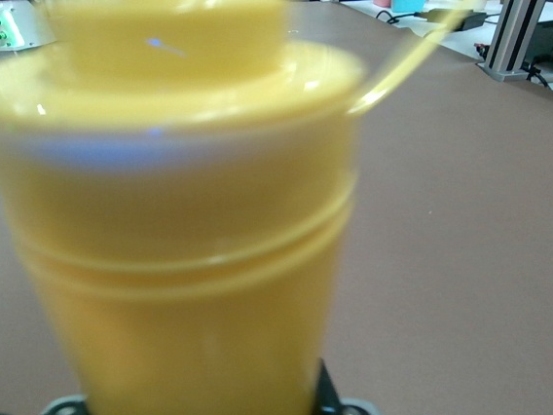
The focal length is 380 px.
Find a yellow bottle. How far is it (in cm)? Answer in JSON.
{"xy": [168, 146], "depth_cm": 16.5}
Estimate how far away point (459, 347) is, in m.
0.202
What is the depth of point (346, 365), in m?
0.197
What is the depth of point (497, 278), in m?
0.241
